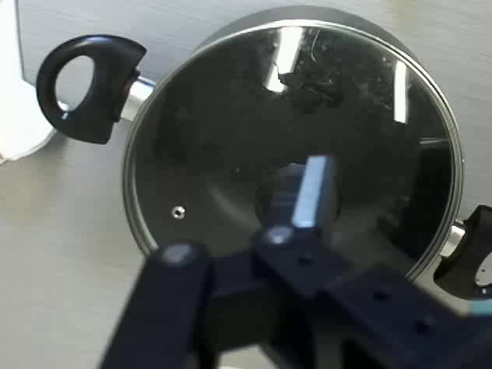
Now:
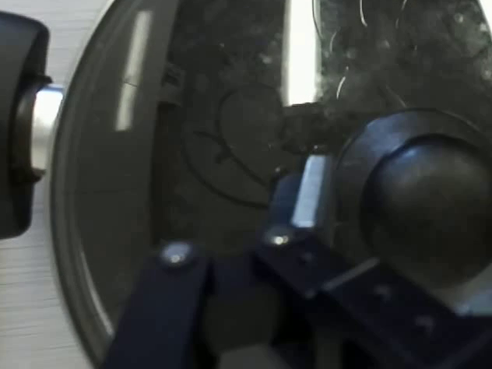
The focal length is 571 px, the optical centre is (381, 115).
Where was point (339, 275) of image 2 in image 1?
on the gripper
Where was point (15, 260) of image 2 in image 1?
[79, 153]
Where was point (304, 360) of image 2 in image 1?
on the gripper
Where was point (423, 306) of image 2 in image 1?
on the gripper
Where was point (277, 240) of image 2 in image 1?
on the gripper
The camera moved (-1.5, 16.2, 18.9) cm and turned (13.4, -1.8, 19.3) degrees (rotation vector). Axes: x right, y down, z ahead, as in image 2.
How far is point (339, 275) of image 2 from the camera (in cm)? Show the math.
Same point in image 1: it moves with the camera, so can't triangulate
Depth by eye ~ 10.1 cm
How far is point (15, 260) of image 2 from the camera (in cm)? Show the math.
Same point in image 1: (79, 153)
Lens distortion: small
Corrected for the turn = (79, 153) rotated by (-13.4, 1.8, -19.3) degrees = (136, 390)
Parallax in y = 390 - 260 = 130 px
Pixels from centre = 390 - 115 = 275 px
Depth = (focal length * move down - pixels from centre * move ahead) / parallax = (571 * 16.2 - 275 * 18.9) / 130 = (9250.2 - 5197.5) / 130 = 4052.7 / 130 = 31.2 cm
